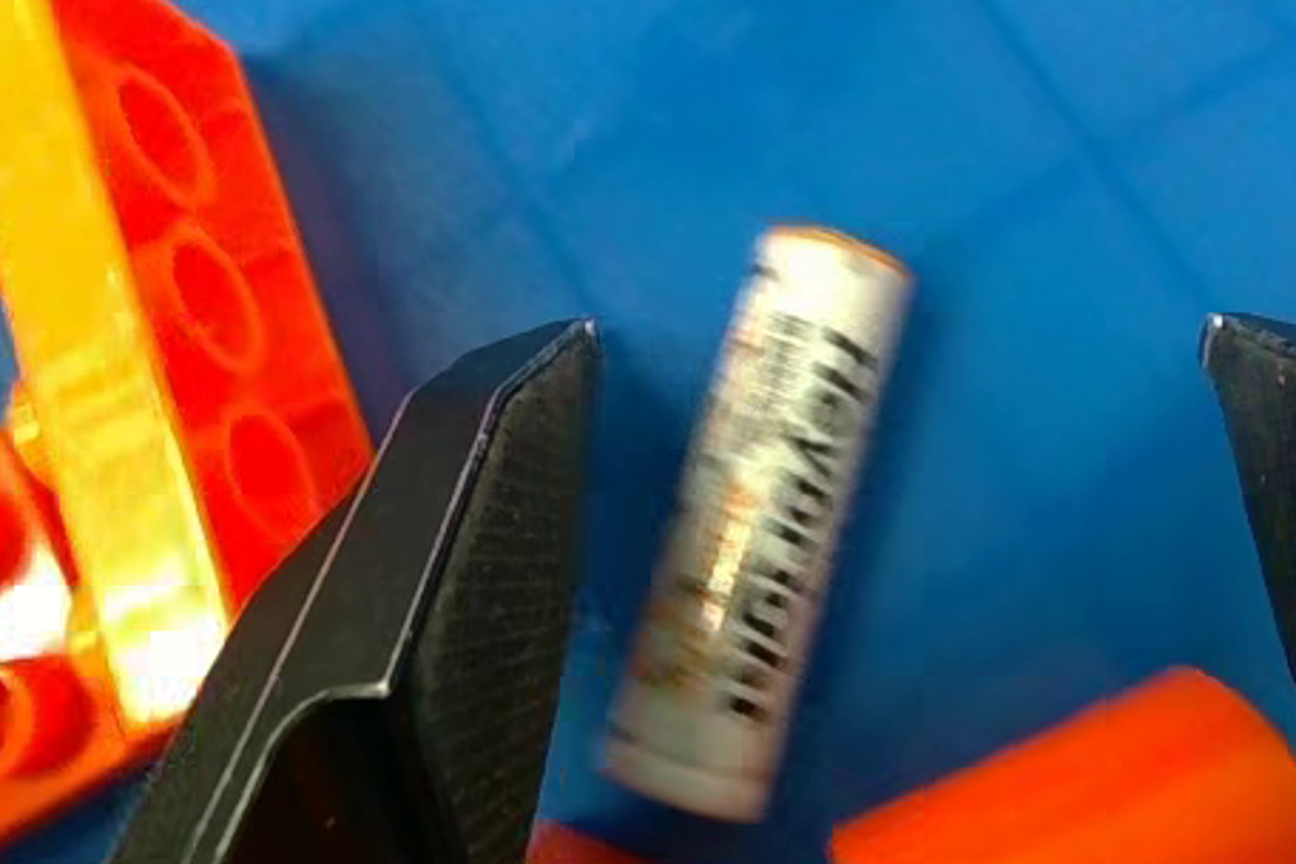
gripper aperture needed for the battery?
approx. 0.014 m

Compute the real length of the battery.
approx. 0.050 m

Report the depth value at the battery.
approx. 0.092 m

